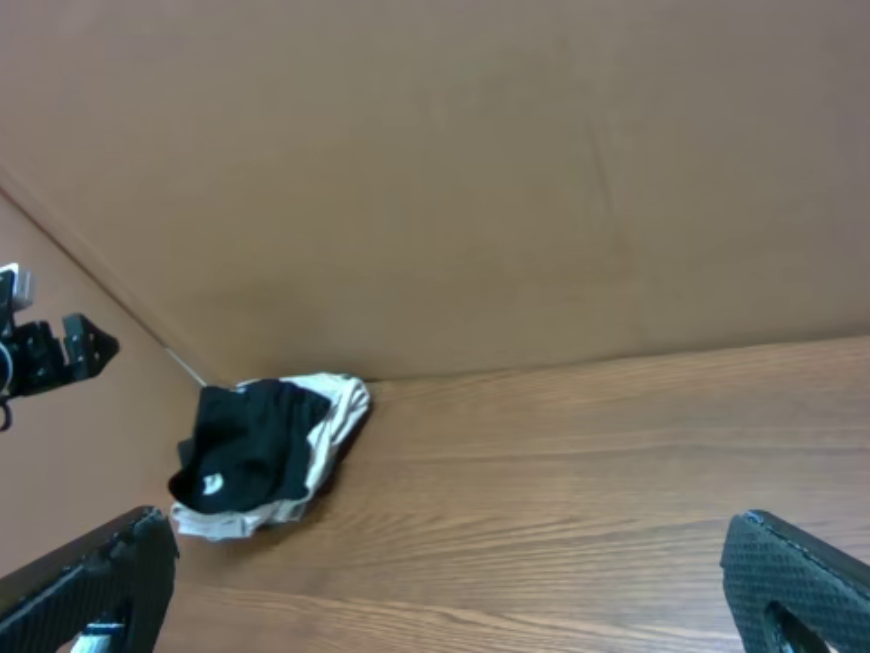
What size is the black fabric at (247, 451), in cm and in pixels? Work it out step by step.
Physical size ≈ 20.8 cm
Endpoints: (231, 511), (267, 380)
Size in the image = √((267 - 231)² + (511 - 380)²) = 136 px
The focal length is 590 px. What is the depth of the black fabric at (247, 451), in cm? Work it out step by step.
Distance = focal length × physical size / size in the image = 590 × 20.8 / 136 = 90.2 cm
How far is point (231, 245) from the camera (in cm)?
88.2
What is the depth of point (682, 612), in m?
0.60
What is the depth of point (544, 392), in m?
0.88
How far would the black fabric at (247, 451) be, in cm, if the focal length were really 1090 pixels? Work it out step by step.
Distance = focal length × physical size / size in the image = 1090 × 20.8 / 136 = 166.7 cm
